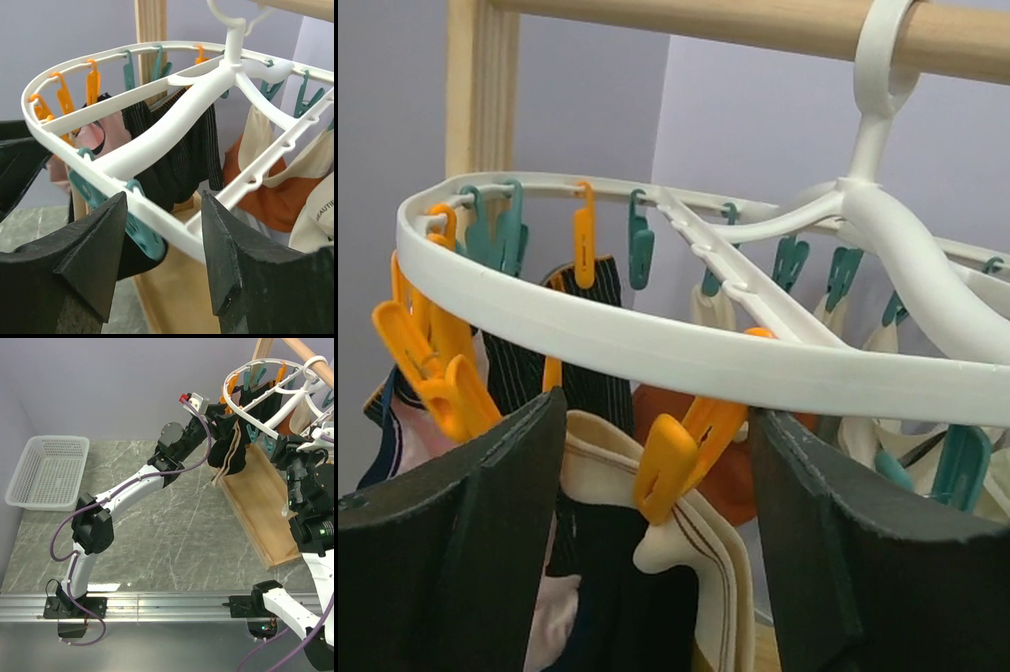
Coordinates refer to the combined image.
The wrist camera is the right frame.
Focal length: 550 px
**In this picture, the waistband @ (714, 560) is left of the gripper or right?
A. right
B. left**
A

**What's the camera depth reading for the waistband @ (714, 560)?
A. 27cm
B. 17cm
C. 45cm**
B

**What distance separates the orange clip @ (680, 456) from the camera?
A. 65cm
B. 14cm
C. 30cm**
B

